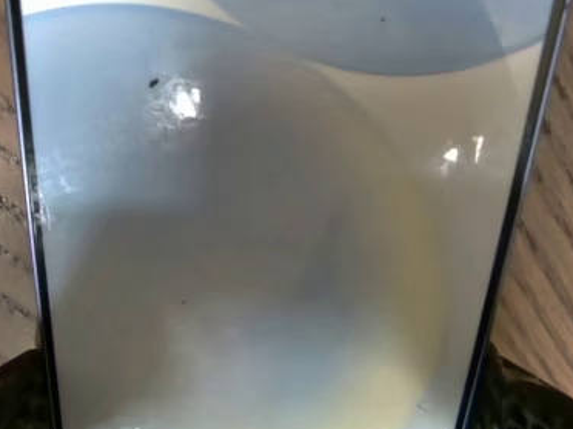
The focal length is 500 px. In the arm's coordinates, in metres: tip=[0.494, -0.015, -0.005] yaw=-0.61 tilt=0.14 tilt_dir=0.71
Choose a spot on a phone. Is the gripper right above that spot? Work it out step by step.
Phone: at (284, 74)
Going straight down, the gripper lands at: (264, 377)
Error right in the image ~ 0.002 m
Error up in the image ~ 0.056 m
Image right, in the arm's axes = (cos(yaw), sin(yaw)) = (cos(-0.61), sin(-0.61)) = (0.820, -0.573)
Image up, in the arm's axes = (-sin(yaw), cos(yaw)) = (0.573, 0.820)
Move = error right * image right + error up * image up = 0.002 * (0.820, -0.573) + 0.056 * (0.573, 0.820) = (0.034, 0.045) m
New position = tip + move = (0.494, -0.015) + (0.034, 0.045) = (0.528, 0.030) m
Length of the move = sqrt(0.034**2 + 0.045**2) = 0.056 m
Lined up (within 0.02 m)? 0.056 >= 0.02, so no
